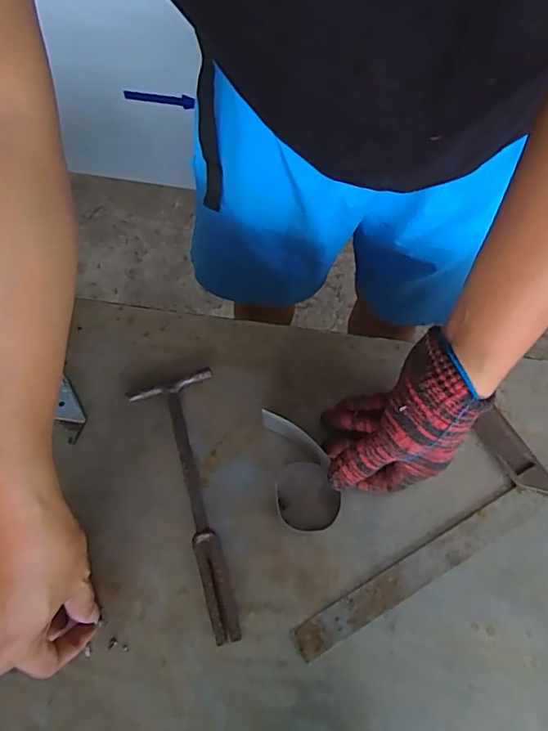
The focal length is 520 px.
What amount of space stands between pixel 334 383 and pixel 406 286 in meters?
0.265

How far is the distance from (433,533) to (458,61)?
342mm

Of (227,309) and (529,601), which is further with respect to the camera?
(227,309)

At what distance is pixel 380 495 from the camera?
1.454 feet

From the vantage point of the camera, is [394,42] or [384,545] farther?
[384,545]

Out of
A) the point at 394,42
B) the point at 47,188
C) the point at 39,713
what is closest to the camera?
the point at 394,42

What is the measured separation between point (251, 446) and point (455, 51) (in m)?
0.326

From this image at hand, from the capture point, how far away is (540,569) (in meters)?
0.425

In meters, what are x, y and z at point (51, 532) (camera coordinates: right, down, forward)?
(-0.141, 0.106, 0.331)

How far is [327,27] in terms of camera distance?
0.260 metres

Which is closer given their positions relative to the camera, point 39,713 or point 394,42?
point 394,42

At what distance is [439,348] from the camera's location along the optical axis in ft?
1.192

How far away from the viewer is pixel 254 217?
0.624 meters

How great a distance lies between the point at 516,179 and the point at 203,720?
438 millimetres

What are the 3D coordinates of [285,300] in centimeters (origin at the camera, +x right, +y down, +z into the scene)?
(1.6, -9.7, 77.5)

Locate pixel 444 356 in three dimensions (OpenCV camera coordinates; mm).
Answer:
(118, -6, 359)

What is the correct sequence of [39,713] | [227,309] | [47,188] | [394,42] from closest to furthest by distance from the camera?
[394,42]
[47,188]
[39,713]
[227,309]

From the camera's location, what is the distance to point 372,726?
0.385 meters

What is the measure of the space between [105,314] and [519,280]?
0.372 meters

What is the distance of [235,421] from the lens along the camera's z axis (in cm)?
47.4

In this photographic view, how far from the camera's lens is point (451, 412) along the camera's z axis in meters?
0.355

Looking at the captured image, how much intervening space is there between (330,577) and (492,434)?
189 mm

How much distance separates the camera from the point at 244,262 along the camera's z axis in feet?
2.367
